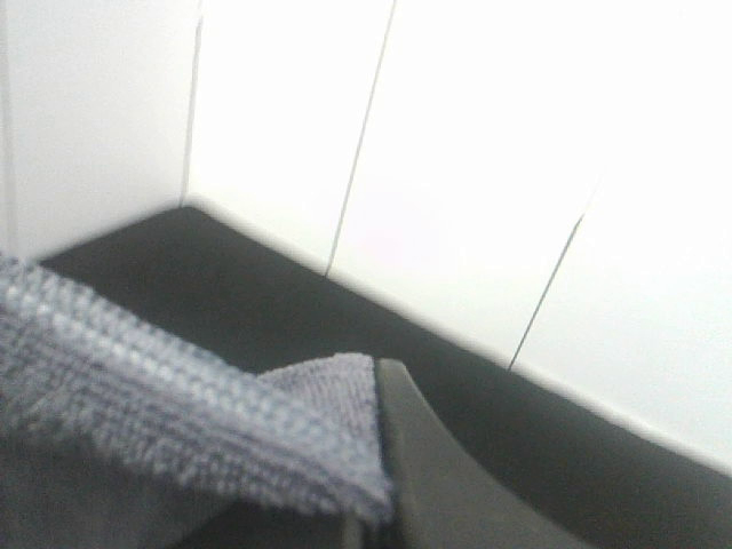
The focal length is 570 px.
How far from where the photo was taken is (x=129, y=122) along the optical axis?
2.910 ft

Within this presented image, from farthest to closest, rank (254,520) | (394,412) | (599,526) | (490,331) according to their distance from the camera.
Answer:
(490,331)
(599,526)
(394,412)
(254,520)

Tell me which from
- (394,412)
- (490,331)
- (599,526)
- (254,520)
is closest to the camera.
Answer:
(254,520)

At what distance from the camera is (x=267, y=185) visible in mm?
1021

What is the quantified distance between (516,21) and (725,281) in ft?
1.409

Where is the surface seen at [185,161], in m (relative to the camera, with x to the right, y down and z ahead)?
(-0.323, -0.167, 1.030)

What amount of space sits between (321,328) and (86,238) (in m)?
0.405

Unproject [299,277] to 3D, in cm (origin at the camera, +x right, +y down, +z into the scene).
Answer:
(-11.0, 3.7, 93.6)

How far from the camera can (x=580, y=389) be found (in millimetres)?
883

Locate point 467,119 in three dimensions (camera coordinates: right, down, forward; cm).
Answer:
(14.5, -19.4, 82.2)

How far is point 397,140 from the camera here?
34.63 inches

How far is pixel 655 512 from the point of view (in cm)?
71.2

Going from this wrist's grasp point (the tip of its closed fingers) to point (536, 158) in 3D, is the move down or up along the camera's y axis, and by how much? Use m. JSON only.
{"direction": "up", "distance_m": 0.166}

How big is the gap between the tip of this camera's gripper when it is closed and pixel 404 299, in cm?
86.2

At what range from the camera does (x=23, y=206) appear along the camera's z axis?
2.588 feet

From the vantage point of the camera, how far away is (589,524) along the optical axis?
0.673 m

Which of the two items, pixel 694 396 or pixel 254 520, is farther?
pixel 694 396

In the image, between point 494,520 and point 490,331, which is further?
point 490,331

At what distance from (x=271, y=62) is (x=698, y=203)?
64.7cm

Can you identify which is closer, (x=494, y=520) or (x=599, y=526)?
(x=494, y=520)

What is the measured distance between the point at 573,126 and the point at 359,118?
313 millimetres

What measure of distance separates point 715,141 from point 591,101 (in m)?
0.152

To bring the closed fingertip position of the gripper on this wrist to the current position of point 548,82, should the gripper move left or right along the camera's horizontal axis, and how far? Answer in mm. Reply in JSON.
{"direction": "right", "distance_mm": 240}

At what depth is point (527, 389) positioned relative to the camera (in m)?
0.845

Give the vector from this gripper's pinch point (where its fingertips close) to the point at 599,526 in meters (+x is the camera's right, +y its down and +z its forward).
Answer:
(0.272, 0.286, 0.553)

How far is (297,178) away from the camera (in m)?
0.986

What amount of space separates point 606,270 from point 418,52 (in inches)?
16.04
